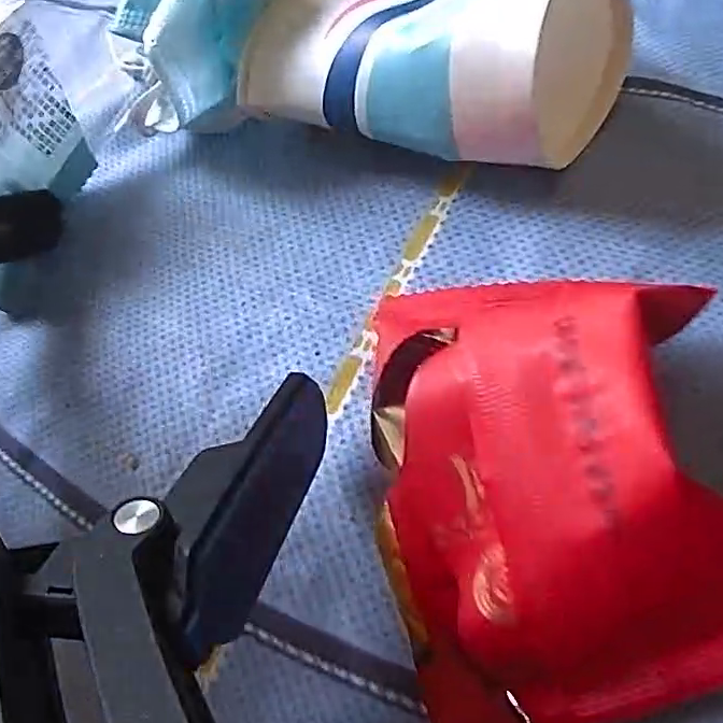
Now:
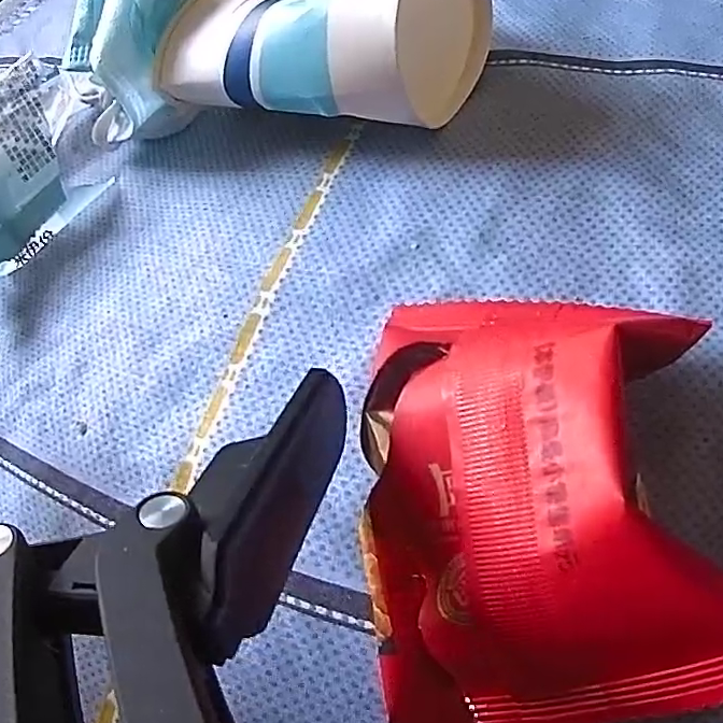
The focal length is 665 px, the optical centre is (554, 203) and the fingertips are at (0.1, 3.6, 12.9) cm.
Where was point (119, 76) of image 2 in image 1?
[172, 63]
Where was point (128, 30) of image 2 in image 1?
[195, 13]
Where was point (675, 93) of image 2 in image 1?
out of view
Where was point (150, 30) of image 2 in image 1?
[220, 20]
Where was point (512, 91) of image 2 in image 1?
[647, 129]
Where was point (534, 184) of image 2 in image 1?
[680, 242]
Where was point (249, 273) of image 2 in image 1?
[348, 305]
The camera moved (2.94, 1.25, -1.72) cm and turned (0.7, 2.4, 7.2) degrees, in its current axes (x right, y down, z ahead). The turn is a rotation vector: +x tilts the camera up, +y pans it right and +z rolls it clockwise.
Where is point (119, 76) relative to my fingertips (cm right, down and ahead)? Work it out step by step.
Same point in image 1: (172, 63)
Lens distortion: too large to triangulate
Depth by eye ≈ 16.4 cm
Right of the camera ≈ -12.9 cm
Down from the camera ≈ -3.8 cm
Offset = (right, down, depth) - fingertips = (-12.9, -3.8, 16.4) - (0.1, 3.6, 12.9) = (-13.0, -7.4, 3.5) cm
Between the fingers? no
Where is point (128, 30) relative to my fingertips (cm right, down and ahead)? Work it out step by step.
Same point in image 1: (195, 13)
Lens distortion: too large to triangulate
Depth by eye ≈ 16.3 cm
Right of the camera ≈ -12.7 cm
Down from the camera ≈ -5.2 cm
Offset = (right, down, depth) - fingertips = (-12.7, -5.2, 16.3) - (0.1, 3.6, 12.9) = (-12.8, -8.8, 3.4) cm
Between the fingers? no
